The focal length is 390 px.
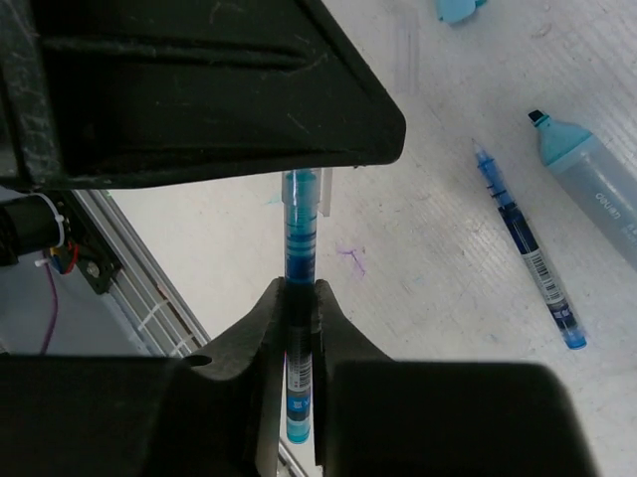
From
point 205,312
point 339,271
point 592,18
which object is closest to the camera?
point 592,18

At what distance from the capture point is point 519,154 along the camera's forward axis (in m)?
0.198

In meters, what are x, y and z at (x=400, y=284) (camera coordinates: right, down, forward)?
(0.054, 0.027, 0.257)

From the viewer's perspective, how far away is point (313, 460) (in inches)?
14.08

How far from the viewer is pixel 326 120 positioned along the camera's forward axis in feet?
0.306

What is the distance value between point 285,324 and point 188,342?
1.080 feet

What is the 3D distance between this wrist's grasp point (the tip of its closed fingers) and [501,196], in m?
0.120

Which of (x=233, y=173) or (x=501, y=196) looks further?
(x=501, y=196)

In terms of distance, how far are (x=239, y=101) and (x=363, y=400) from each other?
6.9cm

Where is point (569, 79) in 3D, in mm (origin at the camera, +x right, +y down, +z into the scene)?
(116, -76, 178)

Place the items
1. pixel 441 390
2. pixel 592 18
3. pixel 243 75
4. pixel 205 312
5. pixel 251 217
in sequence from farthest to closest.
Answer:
pixel 205 312 → pixel 251 217 → pixel 592 18 → pixel 243 75 → pixel 441 390

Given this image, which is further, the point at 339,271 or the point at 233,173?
the point at 339,271

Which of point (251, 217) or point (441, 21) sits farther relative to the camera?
point (251, 217)

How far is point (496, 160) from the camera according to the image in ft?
0.672

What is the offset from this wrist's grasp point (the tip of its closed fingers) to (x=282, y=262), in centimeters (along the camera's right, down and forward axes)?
(-2.2, -0.2, 15.6)

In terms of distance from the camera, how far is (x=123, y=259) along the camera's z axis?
0.430 metres

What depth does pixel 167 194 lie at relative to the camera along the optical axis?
0.353 m

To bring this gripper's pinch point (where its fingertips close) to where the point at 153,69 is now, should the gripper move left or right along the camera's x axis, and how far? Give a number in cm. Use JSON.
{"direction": "left", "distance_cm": 2.5}

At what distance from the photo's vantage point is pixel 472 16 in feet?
0.626

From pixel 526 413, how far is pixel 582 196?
185 mm

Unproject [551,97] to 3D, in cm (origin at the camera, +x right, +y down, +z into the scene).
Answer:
(11.1, -7.0, 18.4)

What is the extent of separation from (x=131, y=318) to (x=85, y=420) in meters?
0.479

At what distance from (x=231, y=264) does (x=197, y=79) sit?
26.8 cm

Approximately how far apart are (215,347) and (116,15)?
2.59 inches

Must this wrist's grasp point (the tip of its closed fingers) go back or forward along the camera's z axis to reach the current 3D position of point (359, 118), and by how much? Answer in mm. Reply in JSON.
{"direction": "back", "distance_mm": 53}

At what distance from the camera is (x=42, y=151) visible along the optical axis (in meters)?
0.063

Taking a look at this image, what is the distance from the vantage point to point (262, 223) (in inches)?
11.96
